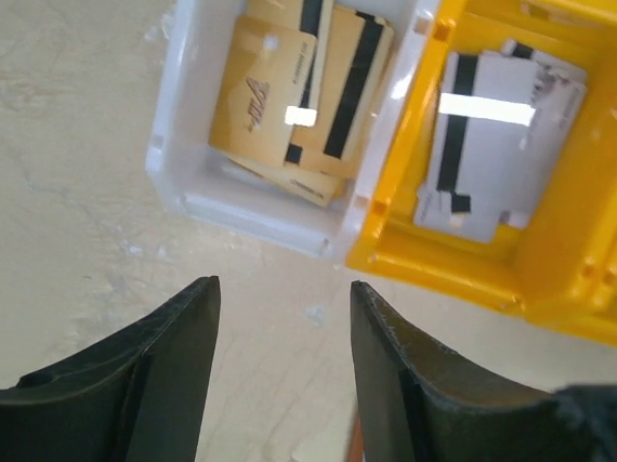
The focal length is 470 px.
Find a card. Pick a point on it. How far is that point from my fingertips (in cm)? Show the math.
Where the fingertips would meet: pixel (282, 288), depth ≈ 14.8 cm
Card: pixel (267, 69), depth ≈ 29.5 cm
Ahead = object depth − fingertip depth = 29.5 − 14.8 = 14.7 cm
Right of the fingertips ≈ -1.8 cm
Down from the fingertips ≈ -11.4 cm
Straight-line distance = √(ahead² + right² + down²) = √(14.7² + (-1.8)² + (-11.4)²) = 18.7 cm
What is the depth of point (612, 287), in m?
0.24
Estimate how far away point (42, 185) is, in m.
0.34
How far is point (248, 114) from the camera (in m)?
0.30
